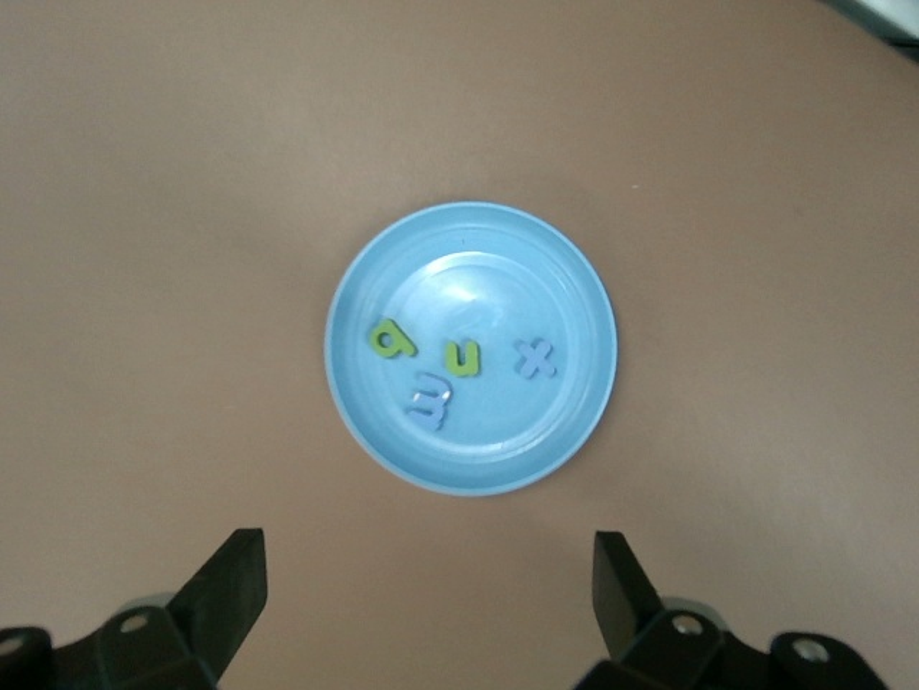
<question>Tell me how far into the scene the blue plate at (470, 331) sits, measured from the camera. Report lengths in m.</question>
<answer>0.400</answer>
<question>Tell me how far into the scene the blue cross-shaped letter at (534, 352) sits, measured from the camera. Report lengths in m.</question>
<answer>0.391</answer>
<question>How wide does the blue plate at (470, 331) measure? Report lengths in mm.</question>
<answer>200</answer>
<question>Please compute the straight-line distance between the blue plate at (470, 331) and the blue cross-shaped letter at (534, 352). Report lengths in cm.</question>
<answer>4.9</answer>
